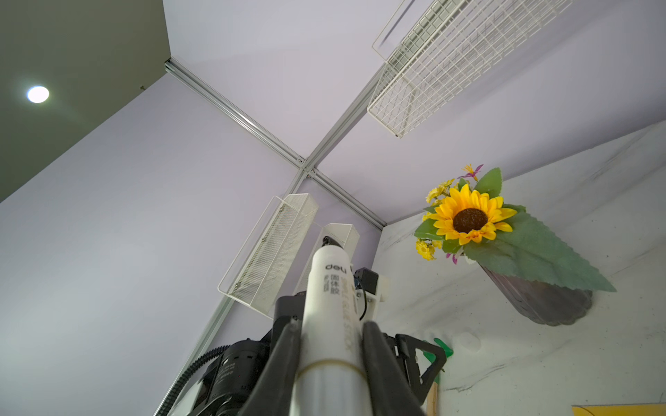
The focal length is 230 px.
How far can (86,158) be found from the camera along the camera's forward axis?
61.0 centimetres

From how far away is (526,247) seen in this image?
216 millimetres

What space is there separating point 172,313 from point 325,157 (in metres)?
0.613

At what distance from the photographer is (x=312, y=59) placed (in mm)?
566

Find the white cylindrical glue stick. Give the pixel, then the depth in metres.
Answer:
[326,288], 0.098 metres

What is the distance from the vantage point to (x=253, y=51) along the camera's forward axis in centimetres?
61.5

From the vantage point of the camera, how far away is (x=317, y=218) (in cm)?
87.3

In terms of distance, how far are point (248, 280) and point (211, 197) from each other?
264mm

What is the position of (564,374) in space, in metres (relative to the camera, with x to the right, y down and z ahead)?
(0.324, 0.220, 0.320)

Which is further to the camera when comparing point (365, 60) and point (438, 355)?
point (365, 60)

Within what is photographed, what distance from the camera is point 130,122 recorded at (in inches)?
26.71

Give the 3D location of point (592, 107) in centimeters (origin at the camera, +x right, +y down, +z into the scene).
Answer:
(48.1, -16.2, 42.5)

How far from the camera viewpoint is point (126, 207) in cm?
62.1

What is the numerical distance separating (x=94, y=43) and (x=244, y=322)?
2.236 m

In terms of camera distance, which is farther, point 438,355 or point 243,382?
point 438,355

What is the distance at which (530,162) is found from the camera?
544 mm

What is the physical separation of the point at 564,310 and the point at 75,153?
3.466 feet
